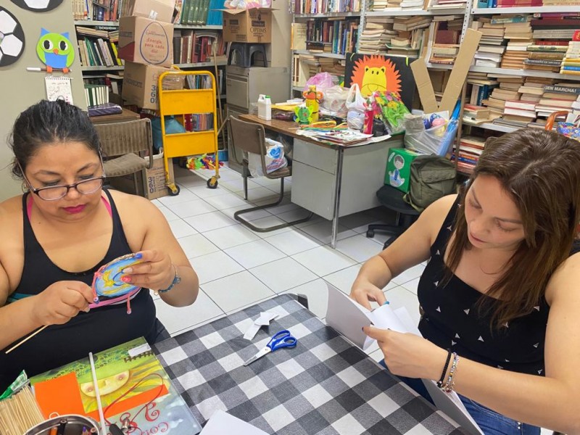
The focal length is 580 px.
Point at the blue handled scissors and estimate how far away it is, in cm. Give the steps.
Position in the image: (275, 344)
Opposite edges: (243, 363), (291, 335)
Size in the image = √((291 − 243)² + (363 − 335)²) = 56 px
Real size ≈ 14.5 cm
Distance from the camera = focal length × real size / size in the image = 580 × 14.5 / 56 = 150.2 cm
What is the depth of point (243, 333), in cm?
154.8
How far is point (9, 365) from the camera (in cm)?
154.3
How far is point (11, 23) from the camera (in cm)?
202.2
